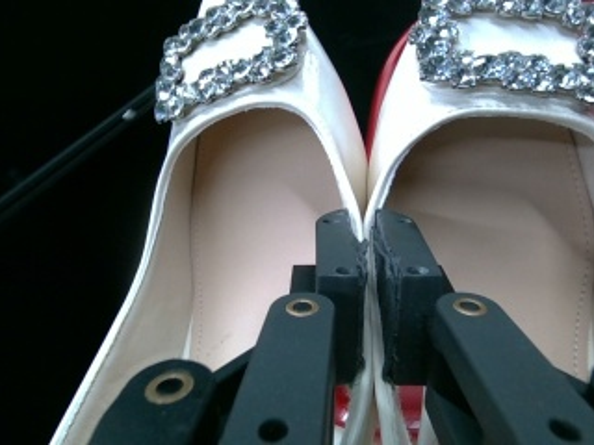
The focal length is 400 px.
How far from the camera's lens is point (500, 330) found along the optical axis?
2.42 inches

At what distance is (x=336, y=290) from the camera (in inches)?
3.05

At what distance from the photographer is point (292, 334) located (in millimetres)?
63

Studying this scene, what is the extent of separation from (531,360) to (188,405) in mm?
48

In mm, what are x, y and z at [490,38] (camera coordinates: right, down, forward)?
(52, -49, 103)

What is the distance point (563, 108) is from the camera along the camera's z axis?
10.0cm

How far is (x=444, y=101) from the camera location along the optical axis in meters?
0.107

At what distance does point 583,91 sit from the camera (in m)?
0.095

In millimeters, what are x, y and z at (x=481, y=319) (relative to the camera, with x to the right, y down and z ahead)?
(31, 16, 64)

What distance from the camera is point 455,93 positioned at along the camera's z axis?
0.350 ft

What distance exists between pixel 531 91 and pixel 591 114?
18 mm

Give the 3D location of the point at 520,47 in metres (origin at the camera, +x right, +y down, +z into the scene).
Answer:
(0.059, -0.046, 0.101)

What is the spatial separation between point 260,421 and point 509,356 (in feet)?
0.118

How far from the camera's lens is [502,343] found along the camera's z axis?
5.9 cm

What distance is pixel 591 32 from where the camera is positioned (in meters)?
0.097
